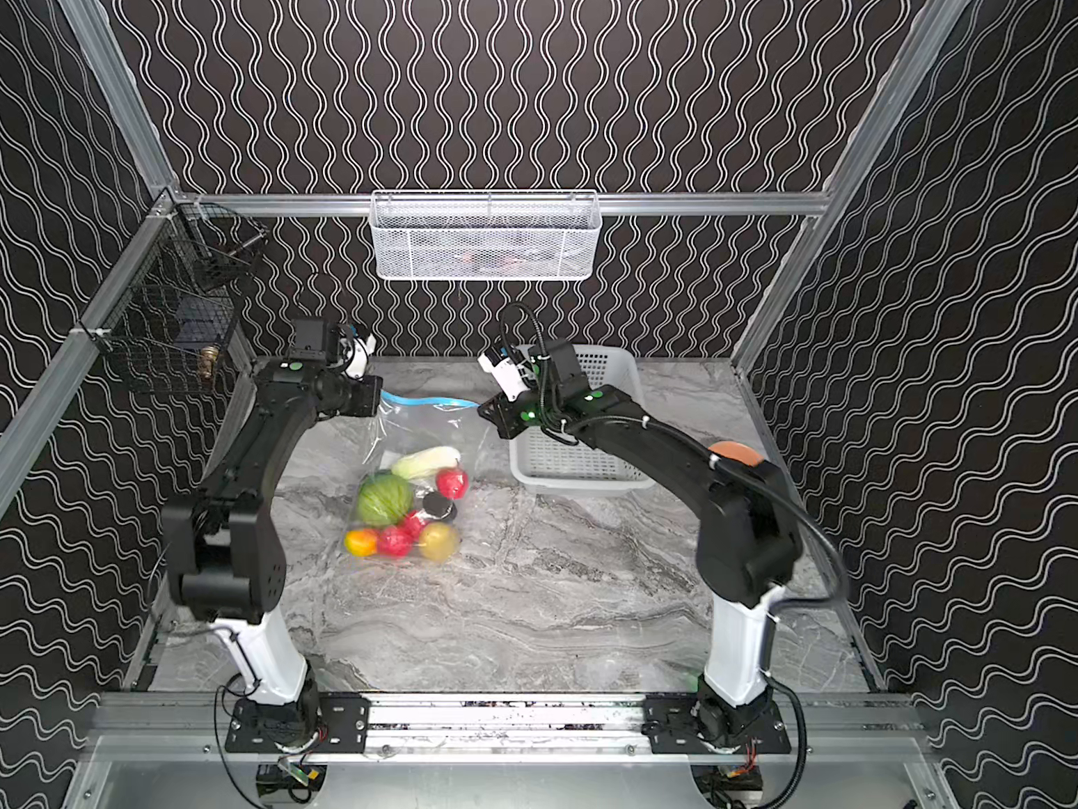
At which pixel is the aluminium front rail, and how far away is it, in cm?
(859, 728), 77.2 cm
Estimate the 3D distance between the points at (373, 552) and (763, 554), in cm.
58.7
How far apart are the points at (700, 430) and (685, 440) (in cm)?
58.0
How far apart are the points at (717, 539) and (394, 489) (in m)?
0.53
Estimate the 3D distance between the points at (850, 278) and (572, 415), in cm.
63.5
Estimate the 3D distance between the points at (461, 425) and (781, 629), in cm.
62.1
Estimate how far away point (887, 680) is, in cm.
83.8
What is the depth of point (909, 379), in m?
0.78
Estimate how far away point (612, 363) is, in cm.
112.0
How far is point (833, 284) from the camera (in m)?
0.96
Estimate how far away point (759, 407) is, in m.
1.20
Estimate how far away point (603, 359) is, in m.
1.12
